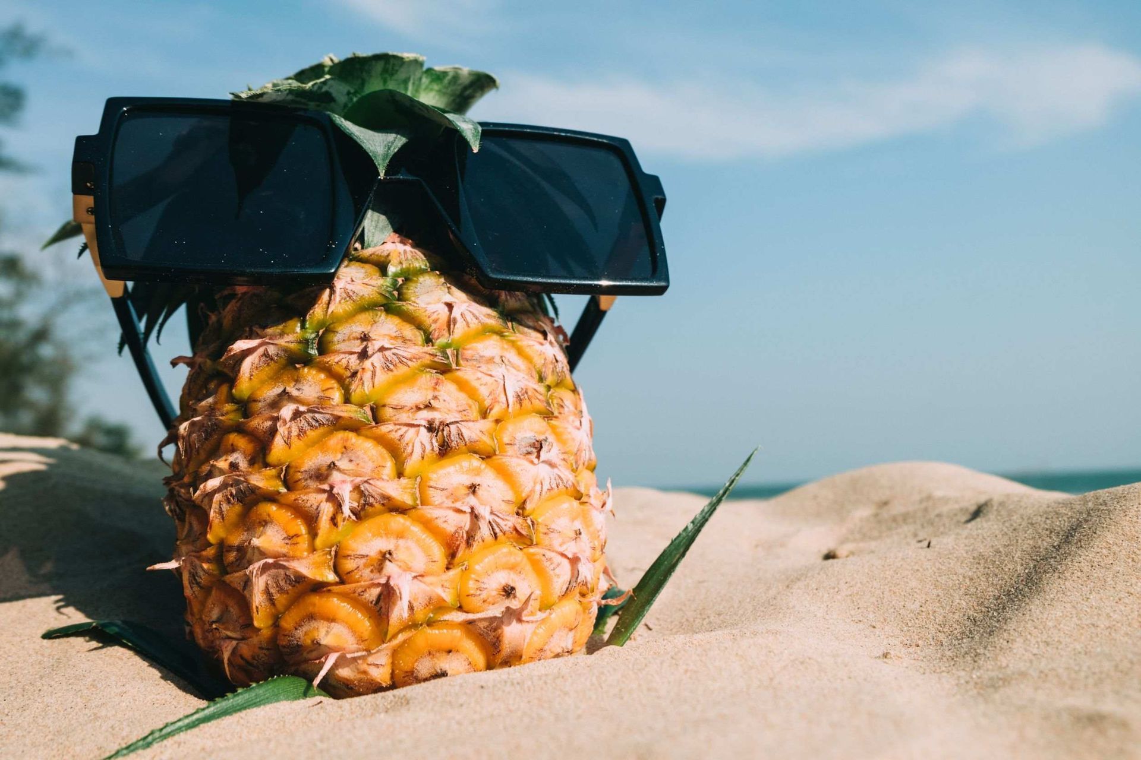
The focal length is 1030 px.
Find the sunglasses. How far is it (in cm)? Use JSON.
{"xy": [328, 198], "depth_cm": 25.6}
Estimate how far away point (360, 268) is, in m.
0.259
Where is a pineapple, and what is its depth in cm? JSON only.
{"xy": [383, 441], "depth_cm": 23.1}
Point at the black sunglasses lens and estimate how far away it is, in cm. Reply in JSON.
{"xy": [221, 190], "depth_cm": 25.3}
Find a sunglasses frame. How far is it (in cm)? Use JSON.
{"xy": [346, 235], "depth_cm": 25.1}
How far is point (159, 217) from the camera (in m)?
0.248
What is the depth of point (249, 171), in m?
0.255
